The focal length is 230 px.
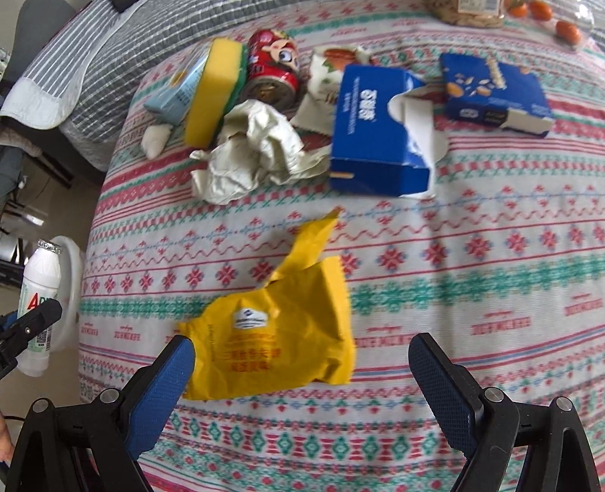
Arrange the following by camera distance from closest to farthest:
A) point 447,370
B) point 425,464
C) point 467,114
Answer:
point 447,370
point 425,464
point 467,114

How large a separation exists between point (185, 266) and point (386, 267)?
0.492 ft

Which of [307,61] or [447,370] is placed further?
[307,61]

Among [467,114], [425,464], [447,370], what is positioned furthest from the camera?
[467,114]

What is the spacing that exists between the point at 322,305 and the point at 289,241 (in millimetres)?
55

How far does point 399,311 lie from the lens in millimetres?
149

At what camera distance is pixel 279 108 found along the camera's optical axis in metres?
0.212

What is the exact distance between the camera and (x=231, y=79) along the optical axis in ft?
0.542

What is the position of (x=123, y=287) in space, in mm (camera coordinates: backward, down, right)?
(-211, 34, -173)

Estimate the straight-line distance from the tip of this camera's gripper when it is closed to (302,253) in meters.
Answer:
0.047

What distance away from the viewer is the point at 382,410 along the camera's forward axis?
0.134 meters

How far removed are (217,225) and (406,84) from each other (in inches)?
7.25

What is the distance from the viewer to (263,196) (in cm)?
19.3

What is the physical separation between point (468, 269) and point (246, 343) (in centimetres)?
14.6

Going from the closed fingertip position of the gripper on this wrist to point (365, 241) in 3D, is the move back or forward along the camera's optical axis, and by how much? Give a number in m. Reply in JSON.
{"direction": "forward", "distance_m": 0.037}

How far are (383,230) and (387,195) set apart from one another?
0.083ft

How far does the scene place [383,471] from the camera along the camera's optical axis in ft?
0.389

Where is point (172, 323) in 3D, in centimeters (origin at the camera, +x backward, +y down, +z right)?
(-18.6, 5.6, -10.4)

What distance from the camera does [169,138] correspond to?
248 millimetres

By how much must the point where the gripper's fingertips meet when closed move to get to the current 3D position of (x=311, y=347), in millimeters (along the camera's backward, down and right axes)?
(-14, 18, 3)

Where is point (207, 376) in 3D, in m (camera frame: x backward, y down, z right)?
(-0.159, 0.086, -0.066)

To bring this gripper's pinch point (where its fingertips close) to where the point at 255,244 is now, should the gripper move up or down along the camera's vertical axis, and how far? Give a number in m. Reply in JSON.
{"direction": "up", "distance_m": 0.042}

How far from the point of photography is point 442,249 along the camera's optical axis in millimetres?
151

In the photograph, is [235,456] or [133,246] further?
[133,246]

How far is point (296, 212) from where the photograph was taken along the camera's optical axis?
0.600 ft

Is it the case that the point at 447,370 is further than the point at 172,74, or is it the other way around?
the point at 172,74

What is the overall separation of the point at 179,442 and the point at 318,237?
0.688ft
